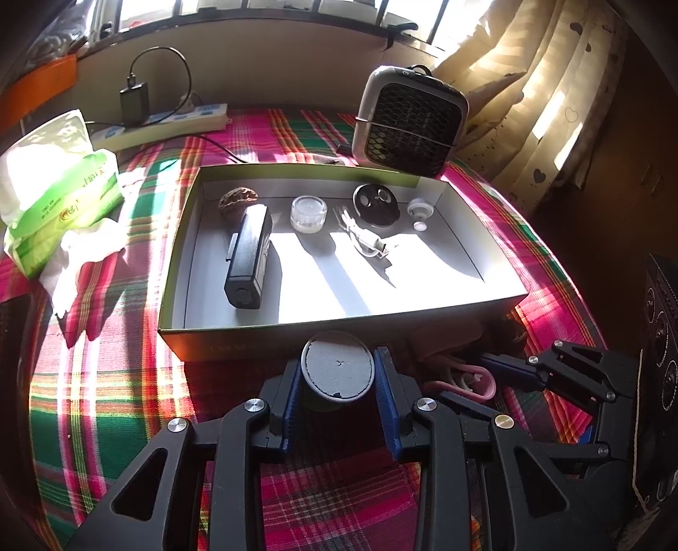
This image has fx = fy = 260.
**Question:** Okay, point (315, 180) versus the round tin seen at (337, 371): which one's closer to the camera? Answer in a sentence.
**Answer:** Weighing point (315, 180) against the round tin seen at (337, 371) for camera distance, the nearer is the round tin seen at (337, 371).

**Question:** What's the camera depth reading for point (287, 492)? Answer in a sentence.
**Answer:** The distance between the camera and point (287, 492) comes out to 3.7 in.

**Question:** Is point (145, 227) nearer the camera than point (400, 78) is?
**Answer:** yep

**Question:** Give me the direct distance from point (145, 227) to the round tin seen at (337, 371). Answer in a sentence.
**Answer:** Going straight from point (145, 227) to the round tin seen at (337, 371) covers 7.4 in.

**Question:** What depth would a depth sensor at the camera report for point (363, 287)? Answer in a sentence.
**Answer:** Point (363, 287) has a depth from the camera of 6.9 in.

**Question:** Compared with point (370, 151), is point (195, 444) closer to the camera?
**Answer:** yep

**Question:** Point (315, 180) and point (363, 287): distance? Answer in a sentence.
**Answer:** The 3D distance between point (315, 180) and point (363, 287) comes to 4.1 in.

